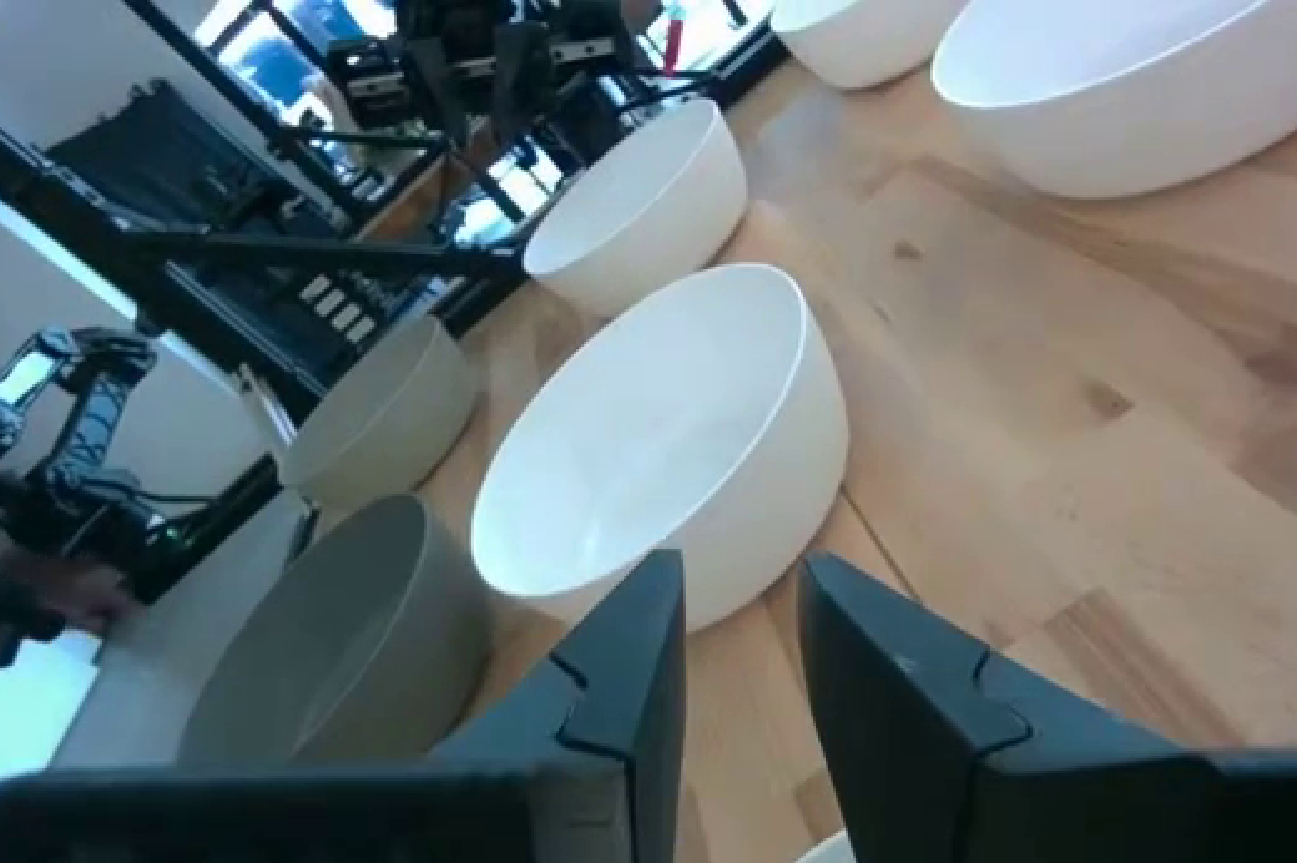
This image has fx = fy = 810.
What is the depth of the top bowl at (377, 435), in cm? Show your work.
Physical span ~ 14.4 cm
Edges: (309, 501), (461, 349)
Span in the image = sqrt((461 - 309)**2 + (501 - 349)**2) = 215 px
Distance = focal length * physical span / span in the image = 810 * 14.4 / 215 = 54.3 cm
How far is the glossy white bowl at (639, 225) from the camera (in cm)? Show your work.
Physical span ~ 13.8 cm
Edges: (562, 293), (732, 138)
Span in the image = sqrt((732 - 562)**2 + (293 - 138)**2) = 230 px
Distance = focal length * physical span / span in the image = 810 * 13.8 / 230 = 48.6 cm
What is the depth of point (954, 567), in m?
0.244
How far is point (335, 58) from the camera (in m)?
0.494
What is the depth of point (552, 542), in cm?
34.3
